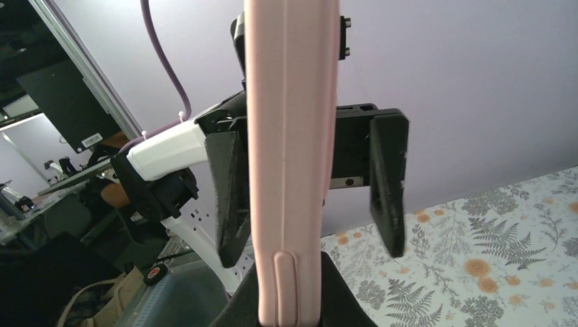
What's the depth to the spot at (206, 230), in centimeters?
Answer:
50.4
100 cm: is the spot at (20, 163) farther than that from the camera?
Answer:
Yes.
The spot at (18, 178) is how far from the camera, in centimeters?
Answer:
326.8
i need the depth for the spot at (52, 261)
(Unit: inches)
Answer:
48.0
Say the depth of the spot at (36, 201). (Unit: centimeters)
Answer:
329.0
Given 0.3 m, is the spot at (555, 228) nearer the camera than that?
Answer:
No.
